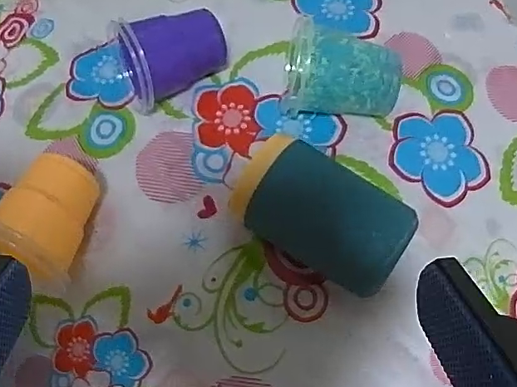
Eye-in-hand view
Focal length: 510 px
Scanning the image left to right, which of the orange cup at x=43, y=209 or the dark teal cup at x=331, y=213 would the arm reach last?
the dark teal cup
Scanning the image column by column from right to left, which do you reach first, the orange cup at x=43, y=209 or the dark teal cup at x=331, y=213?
the dark teal cup
